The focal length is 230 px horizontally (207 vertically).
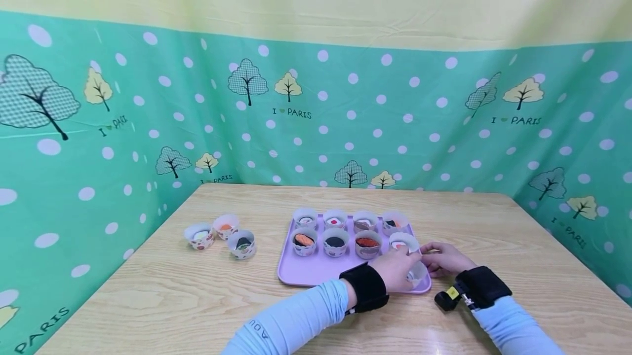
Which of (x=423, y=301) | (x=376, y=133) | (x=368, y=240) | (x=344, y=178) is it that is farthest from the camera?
(x=344, y=178)

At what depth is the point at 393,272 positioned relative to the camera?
1.186 feet

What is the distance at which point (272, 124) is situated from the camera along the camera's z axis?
66.6 centimetres

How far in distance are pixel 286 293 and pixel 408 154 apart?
1.700 ft

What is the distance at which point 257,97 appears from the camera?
2.072 feet

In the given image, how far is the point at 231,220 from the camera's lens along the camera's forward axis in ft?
1.888

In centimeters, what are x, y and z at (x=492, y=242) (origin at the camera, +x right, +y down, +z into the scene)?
(41.2, 17.1, 54.9)

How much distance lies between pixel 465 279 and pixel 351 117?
18.87 inches

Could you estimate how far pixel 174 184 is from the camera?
0.758m

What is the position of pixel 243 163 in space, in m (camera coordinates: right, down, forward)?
(-0.248, -0.051, 0.754)

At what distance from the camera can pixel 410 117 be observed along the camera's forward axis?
0.632m

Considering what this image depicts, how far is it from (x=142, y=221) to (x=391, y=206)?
2.080 ft

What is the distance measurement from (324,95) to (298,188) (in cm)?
32.8

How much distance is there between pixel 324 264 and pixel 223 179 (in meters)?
0.525

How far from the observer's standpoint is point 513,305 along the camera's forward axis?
337 mm

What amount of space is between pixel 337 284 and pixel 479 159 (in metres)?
0.610

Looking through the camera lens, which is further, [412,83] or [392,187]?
[392,187]

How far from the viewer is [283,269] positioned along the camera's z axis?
0.476 m

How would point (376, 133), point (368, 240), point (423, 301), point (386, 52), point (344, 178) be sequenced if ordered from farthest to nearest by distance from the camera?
point (344, 178)
point (376, 133)
point (386, 52)
point (368, 240)
point (423, 301)

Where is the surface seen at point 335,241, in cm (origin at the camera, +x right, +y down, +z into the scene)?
(3.7, 16.3, 52.5)

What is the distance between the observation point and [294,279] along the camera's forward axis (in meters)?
0.451

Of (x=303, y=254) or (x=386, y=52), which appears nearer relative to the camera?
(x=303, y=254)

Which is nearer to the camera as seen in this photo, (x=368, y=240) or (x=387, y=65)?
(x=368, y=240)
